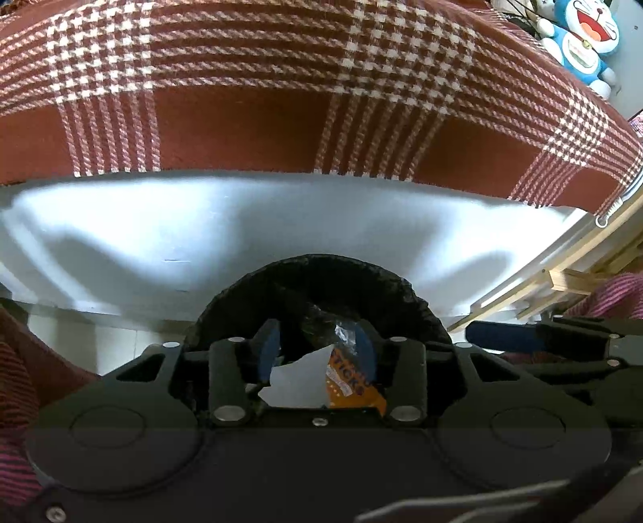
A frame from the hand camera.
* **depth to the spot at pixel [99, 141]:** 17.2 centimeters
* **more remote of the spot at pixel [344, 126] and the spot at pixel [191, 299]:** the spot at pixel [191, 299]
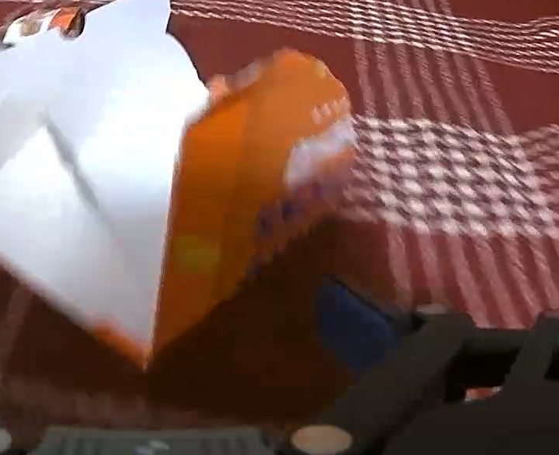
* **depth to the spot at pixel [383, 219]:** 22.5 centimeters
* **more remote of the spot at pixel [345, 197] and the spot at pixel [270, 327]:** the spot at pixel [345, 197]
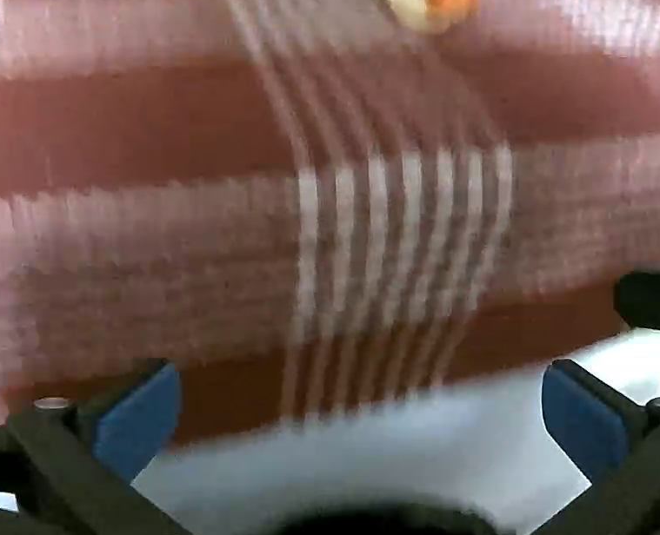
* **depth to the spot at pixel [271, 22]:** 30.1 centimeters
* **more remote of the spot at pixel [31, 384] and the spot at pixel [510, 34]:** the spot at pixel [510, 34]
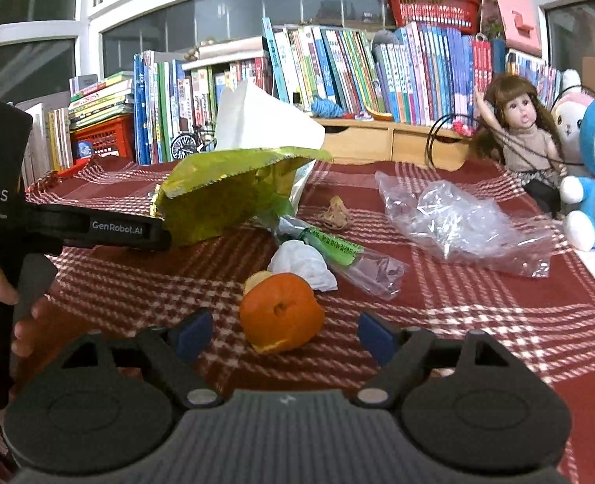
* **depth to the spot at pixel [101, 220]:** 16.3 centimeters
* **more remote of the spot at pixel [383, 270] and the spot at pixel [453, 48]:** the spot at pixel [453, 48]
